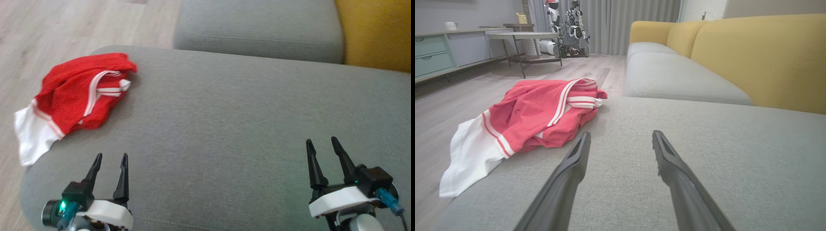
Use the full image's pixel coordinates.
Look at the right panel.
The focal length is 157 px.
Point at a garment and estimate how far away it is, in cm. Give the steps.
Position in the image: (536, 115)
Edges: (450, 157), (598, 86)
Span in the image = sqrt((598 - 450)^2 + (157 - 86)^2) = 164 px
True span: about 28.8 cm
Distance from the camera = focal length * true span / span in the image = 157 * 28.8 / 164 = 27.6 cm
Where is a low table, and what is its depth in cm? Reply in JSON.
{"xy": [521, 35], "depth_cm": 163.1}
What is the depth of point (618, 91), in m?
1.589
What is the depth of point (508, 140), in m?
0.260
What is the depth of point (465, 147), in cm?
26.1
